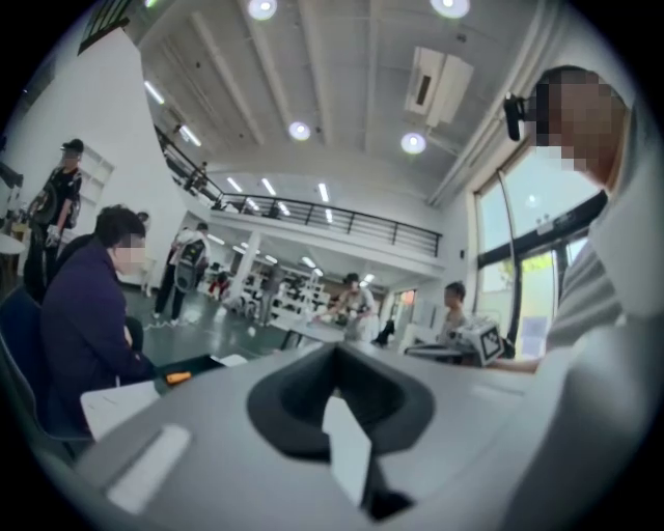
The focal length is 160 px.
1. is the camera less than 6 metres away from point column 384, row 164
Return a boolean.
True
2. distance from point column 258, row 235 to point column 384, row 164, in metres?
I get 4.644 metres.
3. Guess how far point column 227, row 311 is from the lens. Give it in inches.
The camera is 135.3 inches from point column 227, row 311.
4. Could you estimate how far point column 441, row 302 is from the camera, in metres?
I'd say 3.278 metres.
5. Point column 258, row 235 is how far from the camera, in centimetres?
The depth is 429.5 centimetres.
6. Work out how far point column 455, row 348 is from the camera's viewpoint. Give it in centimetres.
I'd say 23.5 centimetres.
